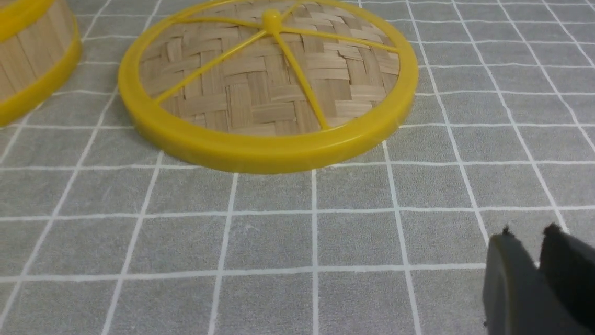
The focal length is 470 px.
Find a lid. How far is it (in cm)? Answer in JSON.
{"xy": [267, 80], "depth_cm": 32.1}
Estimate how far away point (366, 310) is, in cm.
23.7
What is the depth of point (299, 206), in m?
0.284
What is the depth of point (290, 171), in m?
0.302
